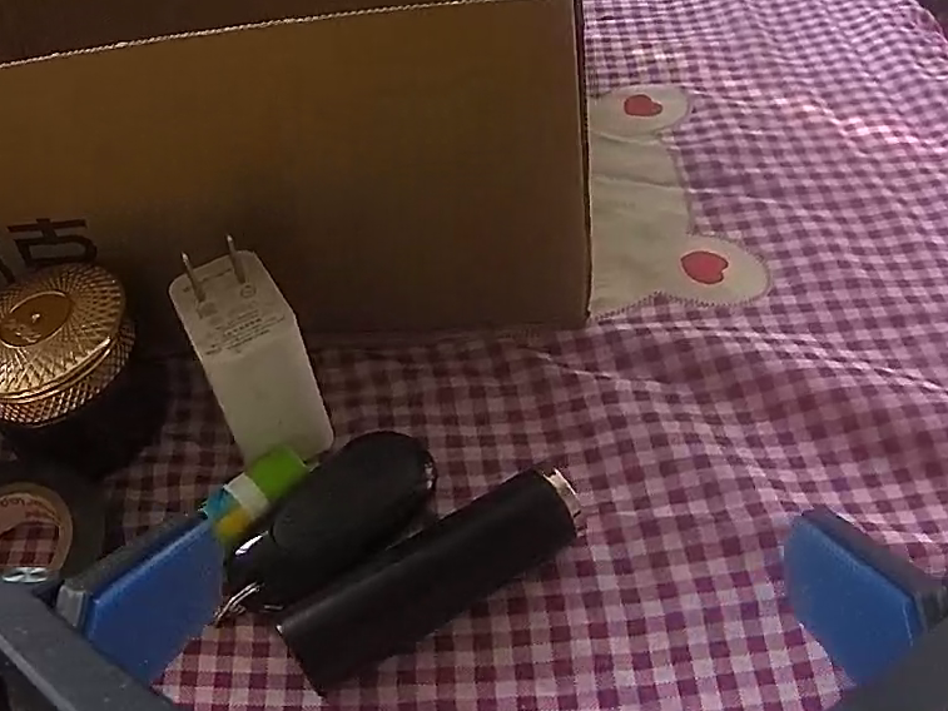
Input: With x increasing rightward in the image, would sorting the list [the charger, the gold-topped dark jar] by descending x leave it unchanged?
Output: yes
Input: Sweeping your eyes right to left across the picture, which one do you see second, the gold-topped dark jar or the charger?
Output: the gold-topped dark jar
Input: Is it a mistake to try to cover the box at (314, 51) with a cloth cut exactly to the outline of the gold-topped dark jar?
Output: yes
